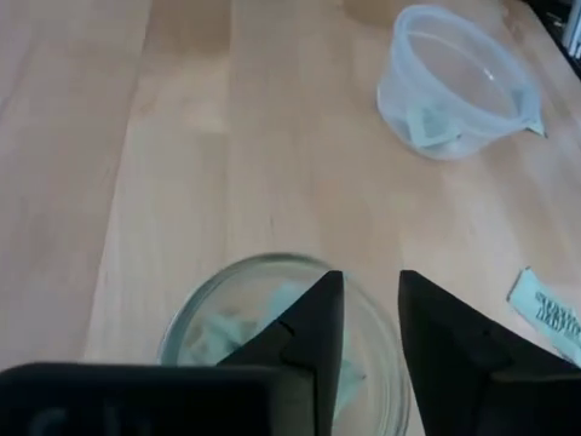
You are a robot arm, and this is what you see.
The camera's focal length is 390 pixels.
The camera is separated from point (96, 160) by 0.18 m.
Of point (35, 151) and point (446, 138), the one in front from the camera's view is point (35, 151).
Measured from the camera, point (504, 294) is 0.22 m away.
